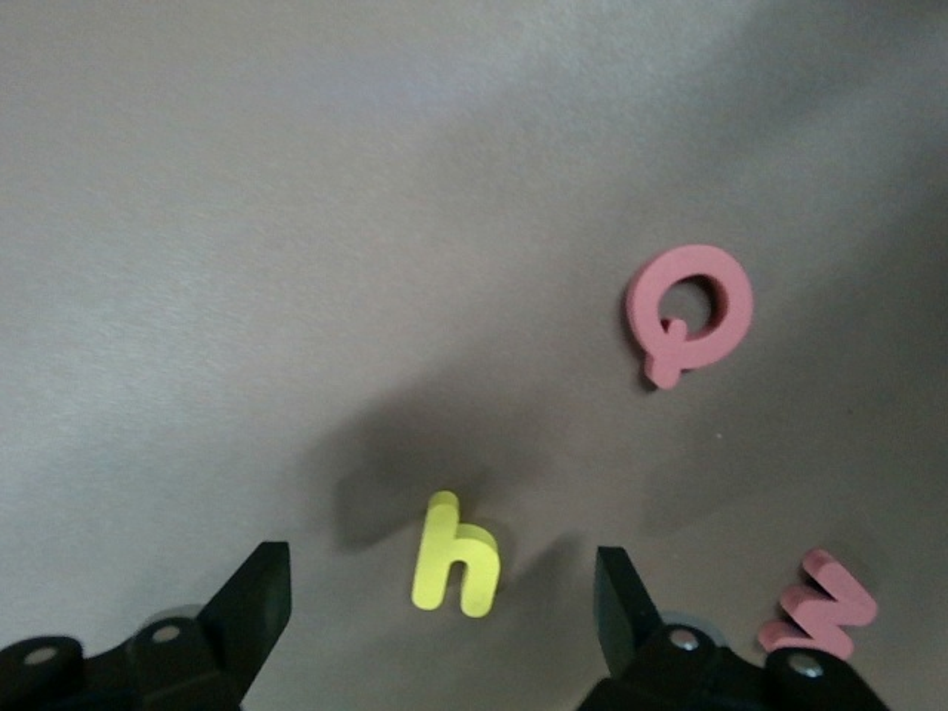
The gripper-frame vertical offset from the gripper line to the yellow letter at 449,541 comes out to 12 mm up.
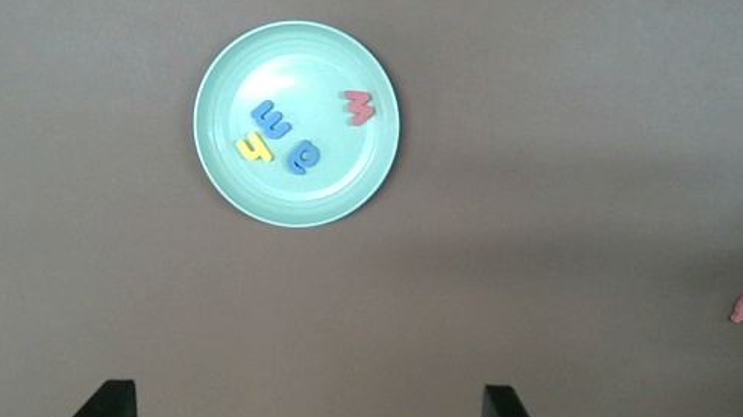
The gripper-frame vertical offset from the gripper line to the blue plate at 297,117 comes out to 98 mm up.
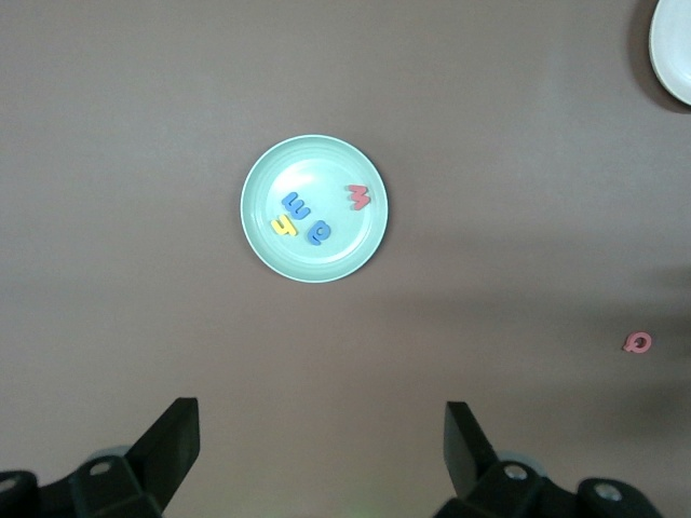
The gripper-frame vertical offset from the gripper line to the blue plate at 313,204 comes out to 107 mm up.
